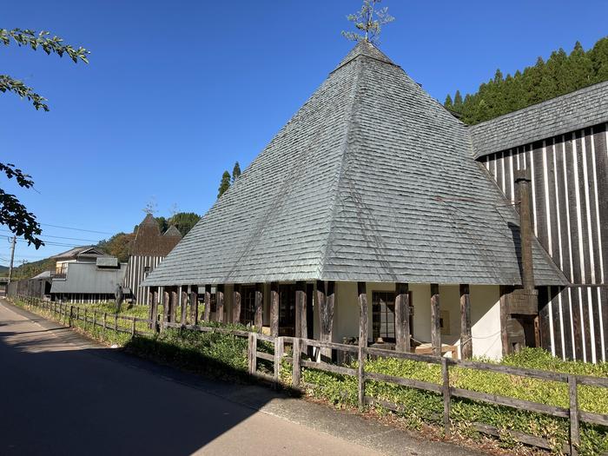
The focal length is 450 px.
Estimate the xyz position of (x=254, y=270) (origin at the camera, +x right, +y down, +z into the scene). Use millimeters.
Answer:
(-1240, 1075, 11359)

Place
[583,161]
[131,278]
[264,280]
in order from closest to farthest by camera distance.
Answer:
[264,280], [583,161], [131,278]

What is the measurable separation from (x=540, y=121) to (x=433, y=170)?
3.66m

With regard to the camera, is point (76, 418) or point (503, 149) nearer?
point (76, 418)

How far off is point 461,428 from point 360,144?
8522mm

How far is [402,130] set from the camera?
14.6 m

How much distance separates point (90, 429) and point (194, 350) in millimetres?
4918

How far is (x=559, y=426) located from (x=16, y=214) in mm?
6336

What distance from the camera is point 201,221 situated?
18.1 metres

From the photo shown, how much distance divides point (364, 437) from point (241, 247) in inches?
308

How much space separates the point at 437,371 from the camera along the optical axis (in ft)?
29.3

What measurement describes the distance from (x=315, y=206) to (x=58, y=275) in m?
40.0

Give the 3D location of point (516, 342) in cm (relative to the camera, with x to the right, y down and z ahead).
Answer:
(560, 302, 1185)

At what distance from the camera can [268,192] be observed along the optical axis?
586 inches

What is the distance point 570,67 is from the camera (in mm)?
35656

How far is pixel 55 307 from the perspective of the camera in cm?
2808

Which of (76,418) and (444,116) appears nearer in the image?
(76,418)

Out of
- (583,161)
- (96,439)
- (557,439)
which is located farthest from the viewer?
(583,161)

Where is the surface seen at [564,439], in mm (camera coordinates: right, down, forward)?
(2992, 2438, 5172)

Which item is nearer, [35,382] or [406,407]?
[406,407]

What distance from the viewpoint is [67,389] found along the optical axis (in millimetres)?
9461

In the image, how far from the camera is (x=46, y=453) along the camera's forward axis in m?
5.68

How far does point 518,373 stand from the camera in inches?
229
